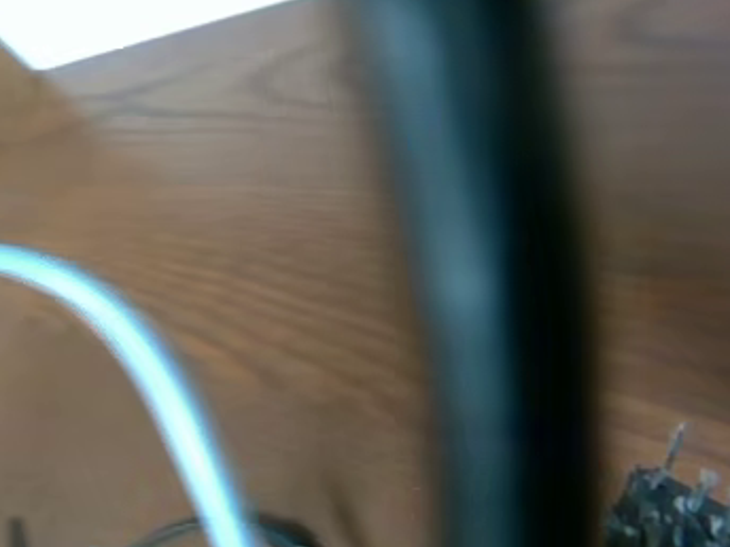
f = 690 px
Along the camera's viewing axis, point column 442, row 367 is 33 centimetres out.
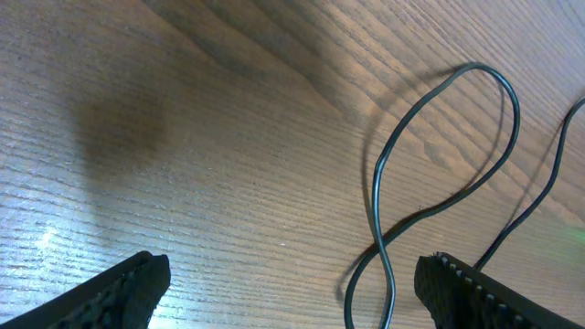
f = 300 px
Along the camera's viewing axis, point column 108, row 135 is 13 centimetres out.
